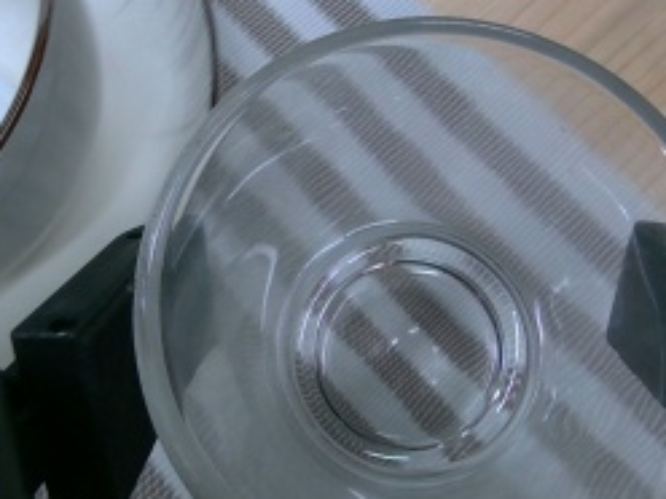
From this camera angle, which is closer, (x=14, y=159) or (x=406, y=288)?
(x=14, y=159)

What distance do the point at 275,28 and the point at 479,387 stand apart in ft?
0.42

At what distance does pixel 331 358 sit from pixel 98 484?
90mm

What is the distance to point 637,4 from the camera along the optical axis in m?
0.18

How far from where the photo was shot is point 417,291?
0.16 m

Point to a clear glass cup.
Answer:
(441,301)

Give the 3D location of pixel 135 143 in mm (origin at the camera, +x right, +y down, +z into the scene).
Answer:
(-57, -31, 172)

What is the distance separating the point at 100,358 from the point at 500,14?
0.17m

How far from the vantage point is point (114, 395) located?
7.4cm

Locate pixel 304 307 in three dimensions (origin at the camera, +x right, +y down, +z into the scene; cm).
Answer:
(-0.7, 1.6, 16.0)

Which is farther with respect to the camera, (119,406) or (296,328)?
(296,328)

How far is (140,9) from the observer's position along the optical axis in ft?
0.57

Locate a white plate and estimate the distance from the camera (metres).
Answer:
[140,60], 0.175 metres

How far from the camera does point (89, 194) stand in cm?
17.1

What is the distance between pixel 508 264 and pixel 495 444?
0.150ft

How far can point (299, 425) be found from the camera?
0.15 m

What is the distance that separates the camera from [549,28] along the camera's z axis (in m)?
0.18

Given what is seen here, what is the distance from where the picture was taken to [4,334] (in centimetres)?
16.3

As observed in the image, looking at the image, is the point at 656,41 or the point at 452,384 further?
the point at 656,41
